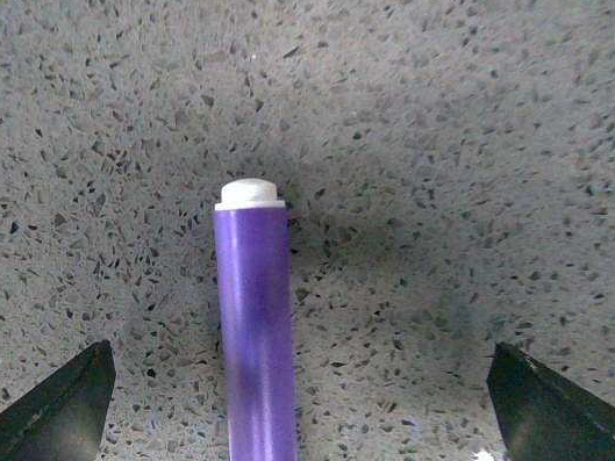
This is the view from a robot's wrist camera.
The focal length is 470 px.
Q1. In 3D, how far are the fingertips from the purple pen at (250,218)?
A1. ~33 millimeters.

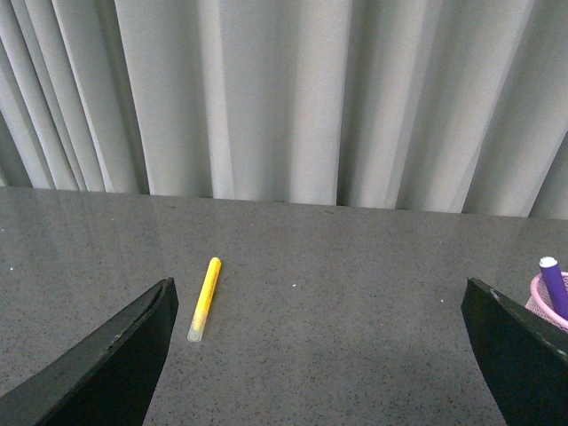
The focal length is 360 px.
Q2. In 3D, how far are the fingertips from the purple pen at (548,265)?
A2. ~349 millimeters.

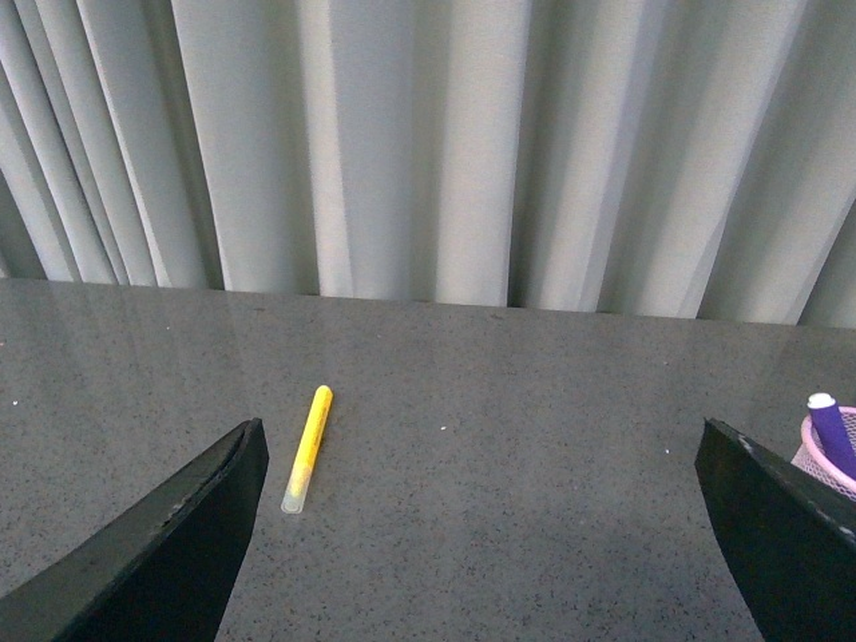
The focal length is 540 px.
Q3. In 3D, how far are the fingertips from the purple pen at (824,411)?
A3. ~344 millimeters.

